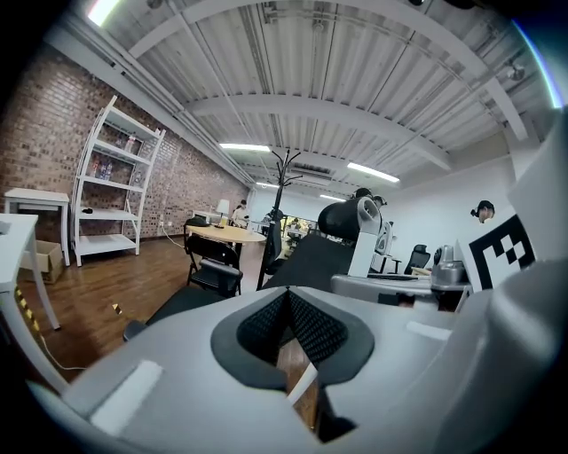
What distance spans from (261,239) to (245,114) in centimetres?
262.3

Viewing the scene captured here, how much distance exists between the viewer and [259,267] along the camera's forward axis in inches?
106.33

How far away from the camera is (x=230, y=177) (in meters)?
4.691

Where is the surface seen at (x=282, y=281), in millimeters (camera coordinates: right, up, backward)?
(-11, -271, -603)

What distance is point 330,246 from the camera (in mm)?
504

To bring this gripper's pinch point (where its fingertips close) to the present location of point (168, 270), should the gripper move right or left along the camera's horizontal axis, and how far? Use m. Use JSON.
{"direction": "left", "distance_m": 1.653}

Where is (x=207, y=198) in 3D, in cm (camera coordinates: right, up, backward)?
(-236.5, 80.1, -370.3)

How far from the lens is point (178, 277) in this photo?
1.423 metres

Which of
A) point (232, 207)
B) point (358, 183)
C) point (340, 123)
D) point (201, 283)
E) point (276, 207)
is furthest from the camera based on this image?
point (232, 207)

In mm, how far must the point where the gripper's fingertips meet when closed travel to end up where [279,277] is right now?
583

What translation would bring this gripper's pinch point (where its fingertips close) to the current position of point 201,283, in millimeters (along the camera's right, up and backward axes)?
(-704, -437, -841)

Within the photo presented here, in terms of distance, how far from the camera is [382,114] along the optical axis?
1.469 m

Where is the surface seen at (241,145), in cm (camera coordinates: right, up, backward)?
(-91.5, 167.4, -253.3)

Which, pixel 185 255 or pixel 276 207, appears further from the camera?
pixel 185 255

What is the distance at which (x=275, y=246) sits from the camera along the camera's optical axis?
1.562 metres

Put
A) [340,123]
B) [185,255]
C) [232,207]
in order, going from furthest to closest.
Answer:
[232,207] > [185,255] > [340,123]

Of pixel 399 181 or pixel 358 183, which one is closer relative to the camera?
pixel 399 181

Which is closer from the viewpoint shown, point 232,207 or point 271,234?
point 271,234

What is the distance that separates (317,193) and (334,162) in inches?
67.74

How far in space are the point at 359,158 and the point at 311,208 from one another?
2503 mm

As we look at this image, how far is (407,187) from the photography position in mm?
2865

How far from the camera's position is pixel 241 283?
186.6cm

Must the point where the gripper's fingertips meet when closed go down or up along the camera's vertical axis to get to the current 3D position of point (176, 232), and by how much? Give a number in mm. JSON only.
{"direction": "down", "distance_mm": 155}

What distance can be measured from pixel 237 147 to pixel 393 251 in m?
4.756

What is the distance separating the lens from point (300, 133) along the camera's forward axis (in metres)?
2.636

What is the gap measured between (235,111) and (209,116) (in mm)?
1206

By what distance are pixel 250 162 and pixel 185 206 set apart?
2.818 metres
